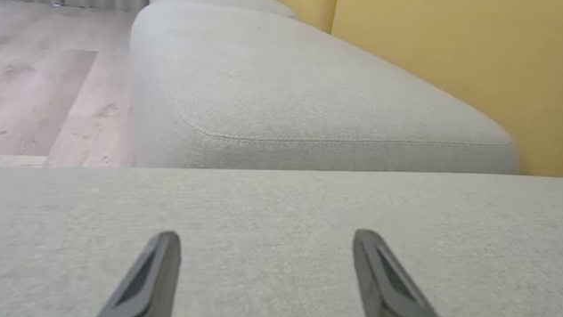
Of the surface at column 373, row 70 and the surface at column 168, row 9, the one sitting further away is the surface at column 168, row 9.
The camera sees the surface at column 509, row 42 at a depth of 32.3 inches.
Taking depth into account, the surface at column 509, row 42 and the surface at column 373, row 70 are 9.5 inches apart.
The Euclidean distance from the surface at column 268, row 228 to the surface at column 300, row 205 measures 1.7 inches.
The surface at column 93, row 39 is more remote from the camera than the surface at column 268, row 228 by 81.2 inches.
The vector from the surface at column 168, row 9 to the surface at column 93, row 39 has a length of 50.1 inches.
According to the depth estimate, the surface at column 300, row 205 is 12.0 inches from the camera.
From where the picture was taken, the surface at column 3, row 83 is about 60.9 inches away.
